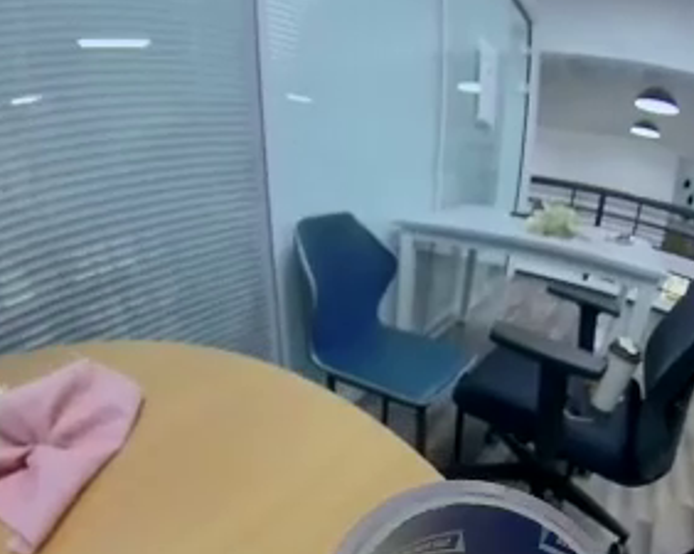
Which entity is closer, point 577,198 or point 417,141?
point 417,141

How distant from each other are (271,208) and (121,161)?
0.411 m

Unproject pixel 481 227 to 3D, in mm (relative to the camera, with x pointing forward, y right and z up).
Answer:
(1468, 509, 202)

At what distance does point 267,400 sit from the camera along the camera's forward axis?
0.341m

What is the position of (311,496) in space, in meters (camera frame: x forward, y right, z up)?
(0.226, -0.023, -0.150)

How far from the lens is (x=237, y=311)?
3.244 feet

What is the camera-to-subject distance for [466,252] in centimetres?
235.2

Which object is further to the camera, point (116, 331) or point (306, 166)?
point (306, 166)

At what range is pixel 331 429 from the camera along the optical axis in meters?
0.298

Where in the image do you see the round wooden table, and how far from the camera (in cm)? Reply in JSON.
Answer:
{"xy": [178, 525], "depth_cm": 19.1}

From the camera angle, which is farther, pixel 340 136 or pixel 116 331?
pixel 340 136

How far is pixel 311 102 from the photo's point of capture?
1.092 m

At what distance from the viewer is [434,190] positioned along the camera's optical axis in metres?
1.836

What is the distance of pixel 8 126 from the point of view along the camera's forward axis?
1.670ft

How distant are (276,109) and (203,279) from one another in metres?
0.483

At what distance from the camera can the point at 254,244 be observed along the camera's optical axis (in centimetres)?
100.9

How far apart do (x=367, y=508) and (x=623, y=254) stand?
1.417 m

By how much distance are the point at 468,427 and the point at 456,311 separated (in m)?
1.162
